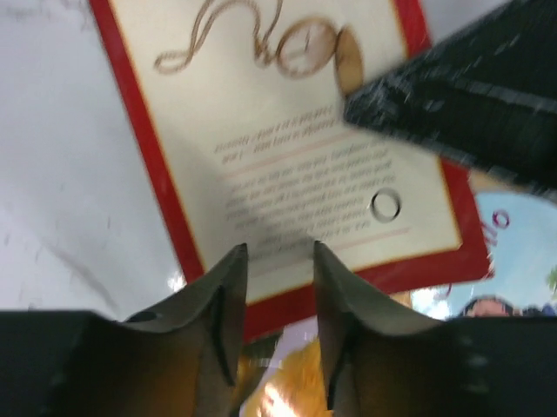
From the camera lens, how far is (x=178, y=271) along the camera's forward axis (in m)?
0.17

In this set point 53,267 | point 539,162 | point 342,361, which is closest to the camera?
point 342,361

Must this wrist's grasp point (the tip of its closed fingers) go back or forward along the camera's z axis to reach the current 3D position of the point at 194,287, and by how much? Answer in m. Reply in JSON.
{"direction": "back", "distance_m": 0.054}

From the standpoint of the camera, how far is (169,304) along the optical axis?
83mm

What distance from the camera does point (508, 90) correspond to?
0.347 ft

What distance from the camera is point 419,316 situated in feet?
0.24

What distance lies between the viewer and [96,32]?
6.32 inches

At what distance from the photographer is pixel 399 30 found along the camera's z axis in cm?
12.8

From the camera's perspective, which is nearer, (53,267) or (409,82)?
(409,82)

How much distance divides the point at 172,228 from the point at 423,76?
0.419 ft

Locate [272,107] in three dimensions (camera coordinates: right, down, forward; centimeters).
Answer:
(-0.5, -4.5, 15.1)

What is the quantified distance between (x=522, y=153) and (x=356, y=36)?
0.243 feet

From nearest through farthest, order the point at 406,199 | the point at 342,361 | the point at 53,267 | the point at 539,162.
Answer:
the point at 342,361, the point at 539,162, the point at 406,199, the point at 53,267

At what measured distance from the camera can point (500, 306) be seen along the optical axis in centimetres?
17.9

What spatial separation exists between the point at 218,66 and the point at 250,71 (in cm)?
1.6

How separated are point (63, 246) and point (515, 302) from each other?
0.23m

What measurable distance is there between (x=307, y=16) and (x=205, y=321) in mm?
126

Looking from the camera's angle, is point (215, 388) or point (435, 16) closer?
point (215, 388)

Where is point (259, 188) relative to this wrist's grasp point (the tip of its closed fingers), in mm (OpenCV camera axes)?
(-9, -28, 8)

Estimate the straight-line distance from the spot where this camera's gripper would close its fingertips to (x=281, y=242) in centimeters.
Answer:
1.1

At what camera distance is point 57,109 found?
16.1 cm

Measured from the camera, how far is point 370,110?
132 millimetres

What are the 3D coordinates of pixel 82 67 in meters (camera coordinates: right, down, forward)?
(-0.096, -0.068, 0.161)

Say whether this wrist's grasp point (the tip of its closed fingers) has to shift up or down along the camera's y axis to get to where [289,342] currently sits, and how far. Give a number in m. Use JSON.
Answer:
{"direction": "down", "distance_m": 0.050}

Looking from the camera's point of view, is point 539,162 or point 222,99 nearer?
point 539,162

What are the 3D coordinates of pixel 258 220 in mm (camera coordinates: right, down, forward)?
(-12, 5, 159)

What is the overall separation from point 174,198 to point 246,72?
6.8 cm
